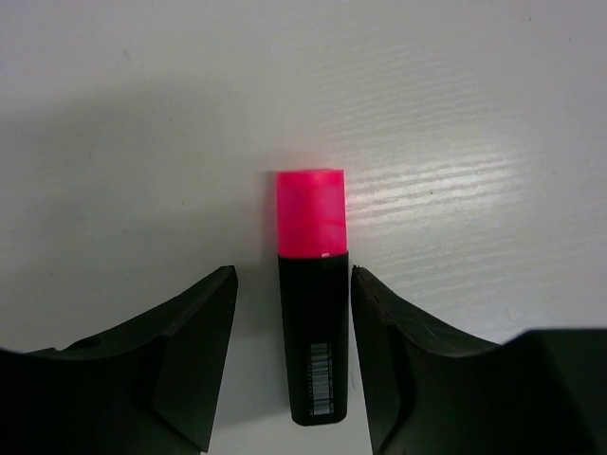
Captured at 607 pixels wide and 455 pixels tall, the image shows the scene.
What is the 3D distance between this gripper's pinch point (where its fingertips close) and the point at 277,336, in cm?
2.8

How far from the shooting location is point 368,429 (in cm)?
9.6

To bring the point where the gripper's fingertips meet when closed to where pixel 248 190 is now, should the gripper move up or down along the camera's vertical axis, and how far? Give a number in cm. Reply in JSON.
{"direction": "up", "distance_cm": 3.3}

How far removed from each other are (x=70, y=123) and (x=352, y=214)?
112 mm

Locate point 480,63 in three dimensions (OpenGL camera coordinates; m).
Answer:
(0.070, 0.066, -0.148)

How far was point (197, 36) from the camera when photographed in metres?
0.136

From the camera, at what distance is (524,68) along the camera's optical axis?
15.0 cm

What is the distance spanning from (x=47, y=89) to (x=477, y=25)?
165 mm

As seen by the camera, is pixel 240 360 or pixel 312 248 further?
pixel 240 360

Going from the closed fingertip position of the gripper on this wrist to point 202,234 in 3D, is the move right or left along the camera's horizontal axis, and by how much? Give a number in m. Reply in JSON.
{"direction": "left", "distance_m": 0.034}

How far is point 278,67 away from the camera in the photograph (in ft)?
0.461

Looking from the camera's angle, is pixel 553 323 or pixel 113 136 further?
pixel 553 323

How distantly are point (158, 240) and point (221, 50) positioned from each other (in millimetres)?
76

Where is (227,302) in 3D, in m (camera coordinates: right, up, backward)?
(-0.027, -0.026, -0.127)

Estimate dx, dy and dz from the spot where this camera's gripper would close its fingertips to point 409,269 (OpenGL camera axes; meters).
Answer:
(0.050, 0.001, -0.007)

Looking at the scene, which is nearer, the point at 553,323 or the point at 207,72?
the point at 207,72

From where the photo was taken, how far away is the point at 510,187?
156mm

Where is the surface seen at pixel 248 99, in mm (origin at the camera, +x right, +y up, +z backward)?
(-22, 49, -141)

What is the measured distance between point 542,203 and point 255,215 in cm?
12.2

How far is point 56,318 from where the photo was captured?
14.5 centimetres

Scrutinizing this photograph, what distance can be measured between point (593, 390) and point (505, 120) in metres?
0.146

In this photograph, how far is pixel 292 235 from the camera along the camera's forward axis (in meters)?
0.135

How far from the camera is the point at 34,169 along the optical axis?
13.7 cm

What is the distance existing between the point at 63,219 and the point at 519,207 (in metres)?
0.184

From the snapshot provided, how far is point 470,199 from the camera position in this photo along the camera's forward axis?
15.5 cm
